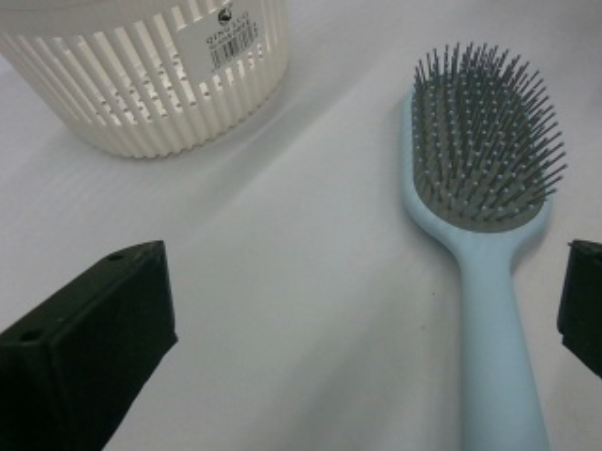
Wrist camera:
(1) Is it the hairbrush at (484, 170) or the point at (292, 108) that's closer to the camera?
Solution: The hairbrush at (484, 170).
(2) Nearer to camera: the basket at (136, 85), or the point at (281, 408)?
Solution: The point at (281, 408).
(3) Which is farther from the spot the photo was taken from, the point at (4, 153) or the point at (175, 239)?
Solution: The point at (4, 153).
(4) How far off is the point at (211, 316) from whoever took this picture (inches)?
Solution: 7.4 inches.
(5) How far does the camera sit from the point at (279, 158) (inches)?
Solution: 9.3 inches.
